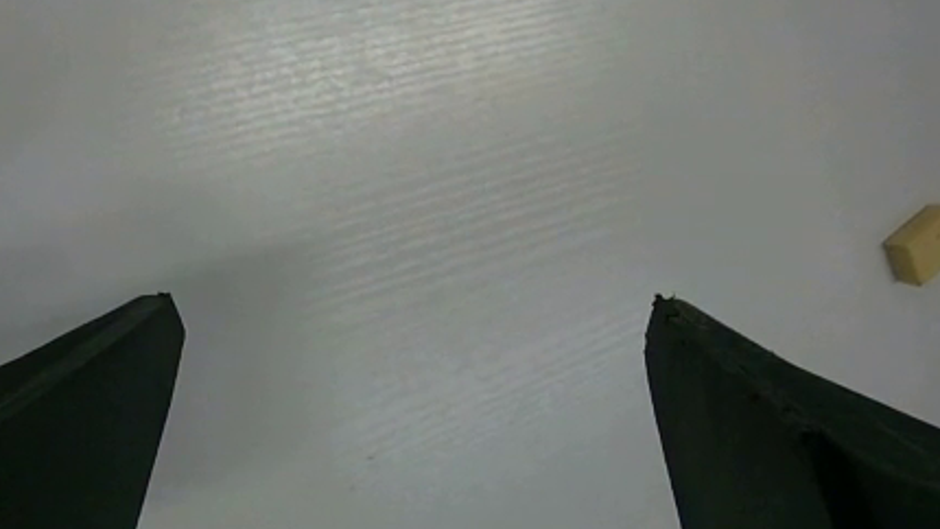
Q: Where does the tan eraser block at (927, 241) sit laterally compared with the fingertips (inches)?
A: 8.5 inches right
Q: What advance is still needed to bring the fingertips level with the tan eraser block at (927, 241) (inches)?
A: 5.6 inches
